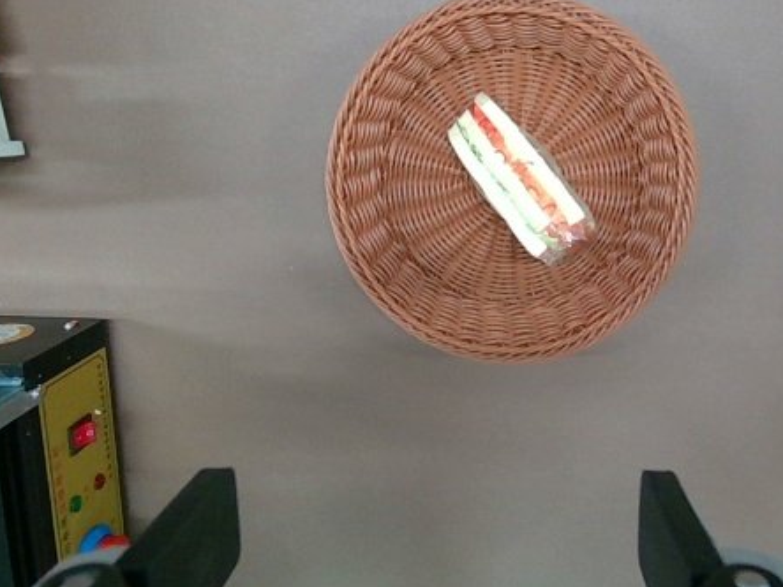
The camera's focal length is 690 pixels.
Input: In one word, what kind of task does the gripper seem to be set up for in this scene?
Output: Picking
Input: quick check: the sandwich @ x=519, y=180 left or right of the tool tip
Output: Right
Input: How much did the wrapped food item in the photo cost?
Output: Can't tell from the photo
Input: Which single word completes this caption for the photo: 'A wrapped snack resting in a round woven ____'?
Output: Basket
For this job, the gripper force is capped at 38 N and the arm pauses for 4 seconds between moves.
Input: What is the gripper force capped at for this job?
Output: The gripper force is capped at 38 N.
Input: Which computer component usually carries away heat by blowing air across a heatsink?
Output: A cooling fan
